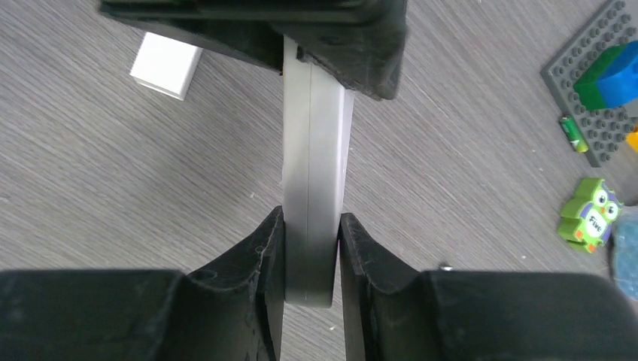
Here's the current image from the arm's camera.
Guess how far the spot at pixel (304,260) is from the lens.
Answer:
approx. 0.122 metres
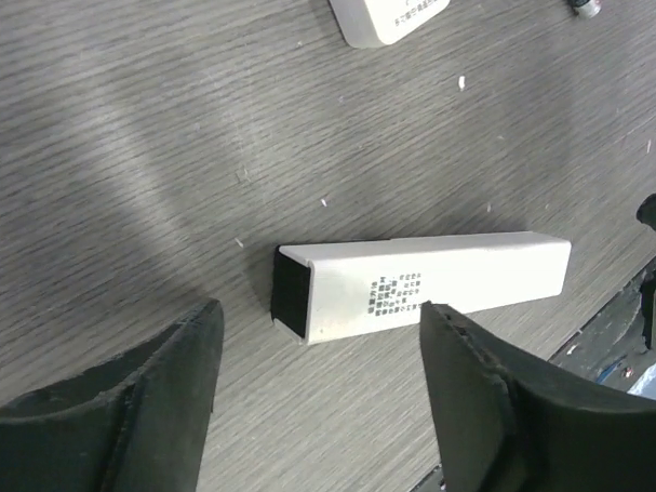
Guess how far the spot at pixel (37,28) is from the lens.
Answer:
approx. 0.114 metres
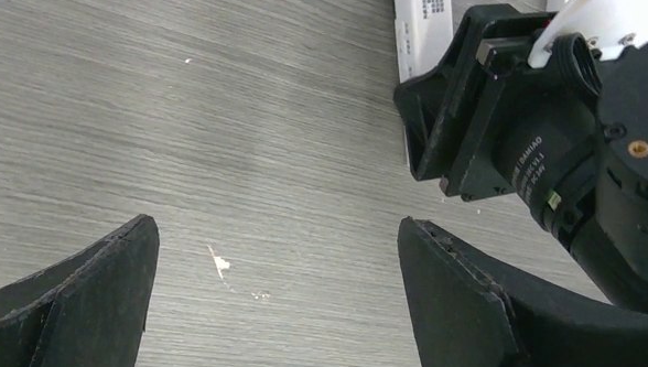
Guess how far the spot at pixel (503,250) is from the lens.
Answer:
approx. 0.386 metres
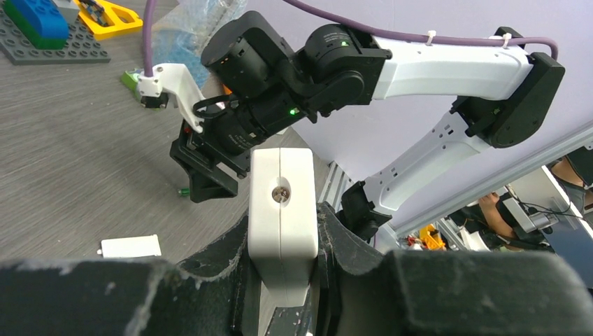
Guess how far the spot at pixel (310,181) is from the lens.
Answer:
approx. 0.090 metres
